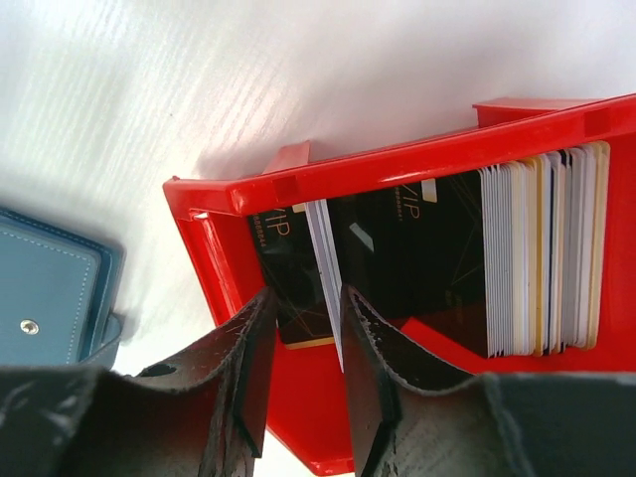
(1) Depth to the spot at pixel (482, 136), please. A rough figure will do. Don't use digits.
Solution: eleven centimetres
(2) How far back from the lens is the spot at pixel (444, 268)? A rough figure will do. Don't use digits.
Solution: seventeen centimetres
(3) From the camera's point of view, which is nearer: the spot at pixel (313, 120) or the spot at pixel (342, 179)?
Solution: the spot at pixel (342, 179)
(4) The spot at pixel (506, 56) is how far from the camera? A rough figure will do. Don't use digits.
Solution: seventeen centimetres
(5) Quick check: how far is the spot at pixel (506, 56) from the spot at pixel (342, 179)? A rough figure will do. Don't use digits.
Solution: twelve centimetres
